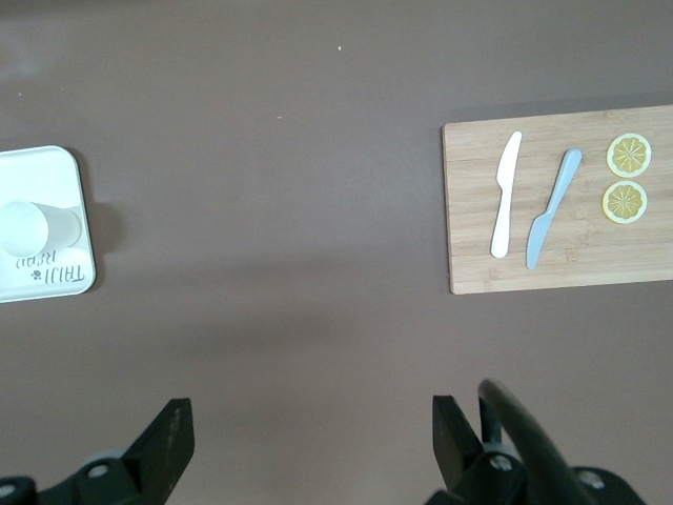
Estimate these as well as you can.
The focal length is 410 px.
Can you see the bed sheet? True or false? false
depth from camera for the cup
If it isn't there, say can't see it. 0.531 m
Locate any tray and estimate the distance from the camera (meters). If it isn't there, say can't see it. 48,283, 0.610 m
